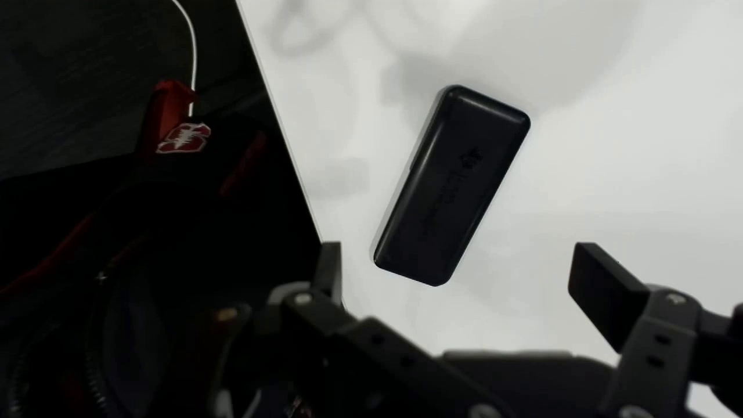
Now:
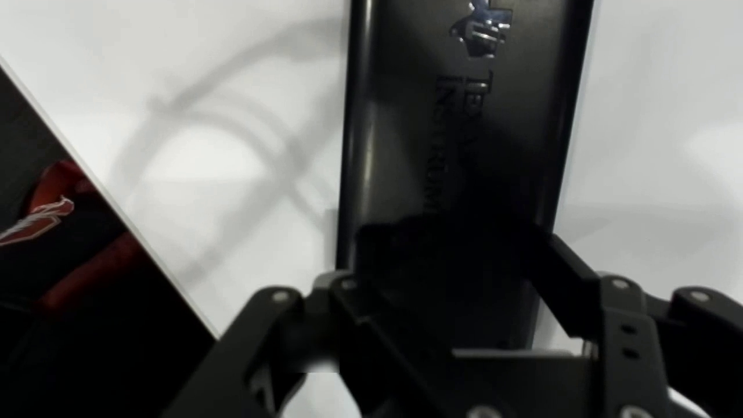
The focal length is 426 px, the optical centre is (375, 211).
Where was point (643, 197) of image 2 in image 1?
[506, 232]
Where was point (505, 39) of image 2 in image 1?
[473, 167]
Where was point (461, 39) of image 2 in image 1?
[461, 161]
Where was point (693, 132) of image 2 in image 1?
[531, 214]
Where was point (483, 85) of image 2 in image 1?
[463, 178]
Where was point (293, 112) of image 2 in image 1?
[385, 161]
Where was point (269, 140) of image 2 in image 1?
[371, 168]
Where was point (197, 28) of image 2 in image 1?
[359, 118]
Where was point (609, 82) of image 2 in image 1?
[507, 187]
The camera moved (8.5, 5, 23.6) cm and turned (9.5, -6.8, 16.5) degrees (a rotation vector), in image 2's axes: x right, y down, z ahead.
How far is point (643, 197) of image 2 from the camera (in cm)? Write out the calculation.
Same point in image 1: (506, 232)
Lens distortion: small
Corrected for the turn = (506, 232) rotated by (-9.5, 6.8, -16.5) degrees = (577, 257)
Shift in x = 577 − 643 = -66 px
Pixels from centre = 577 − 375 = 202 px
Depth = (focal length × move right − pixels from centre × move ahead) ÷ shift = (426 × 8.5 − 202 × 23.6) ÷ (-66) = (3621 − 4767.2) ÷ (-66) = -1146.2 ÷ (-66) = 17.4 cm
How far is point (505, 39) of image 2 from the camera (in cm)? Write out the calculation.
Same point in image 1: (473, 167)
Lens distortion: small
Corrected for the turn = (473, 167) rotated by (-9.5, 6.8, -16.5) degrees = (519, 203)
Shift in y = 203 − 39 = 164 px
Pixels from centre = 203 − 211 = -8 px
Depth = (focal length × move down − pixels from centre × move ahead) ÷ shift = (426 × 5 − (-8) × 23.6) ÷ 164 = (2130 − (-188.8)) ÷ 164 = 2318.8 ÷ 164 = 14.1 cm
